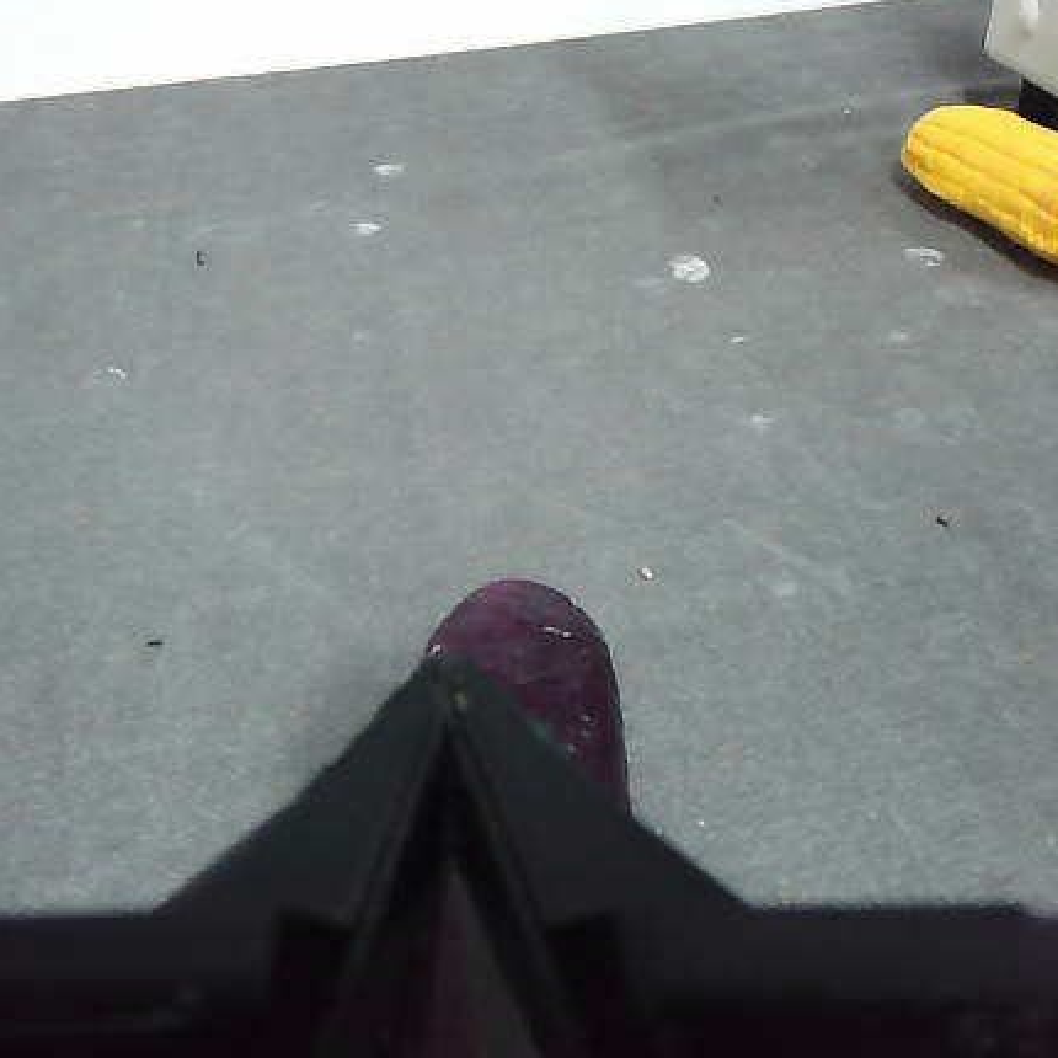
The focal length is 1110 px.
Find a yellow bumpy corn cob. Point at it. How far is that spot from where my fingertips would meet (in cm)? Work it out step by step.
Where the fingertips would meet: at (456, 737), depth ≈ 12.3 cm
Yellow bumpy corn cob: at (1037, 183), depth ≈ 41.7 cm
Forward = object depth - fingertip depth = 41.7 - 12.3 = 29.4 cm
Right of the fingertips ≈ 21.8 cm
Down from the fingertips ≈ -13.6 cm
Straight-line distance = √(forward² + right² + down²) = √(29.4² + 21.8² + (-13.6)²) = 39.0 cm
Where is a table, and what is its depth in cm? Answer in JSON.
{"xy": [136, 421], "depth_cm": 38.5}
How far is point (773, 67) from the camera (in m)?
0.642
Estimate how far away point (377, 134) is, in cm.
60.4
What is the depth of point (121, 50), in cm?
68.6
